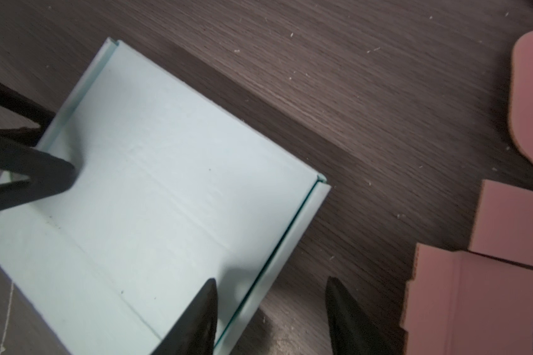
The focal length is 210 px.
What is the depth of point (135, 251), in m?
0.107
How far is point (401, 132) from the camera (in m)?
0.135
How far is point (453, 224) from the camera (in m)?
0.124
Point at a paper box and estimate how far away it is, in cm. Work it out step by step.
Pixel: (189, 203)
Edge pixels: (75, 183), (258, 304)
Span in the image = sqrt((258 - 75)**2 + (304 - 183)**2) = 219 px
Physical span ~ 11.7 cm
Distance from the camera = focal length * physical span / span in the image = 210 * 11.7 / 219 = 11.2 cm
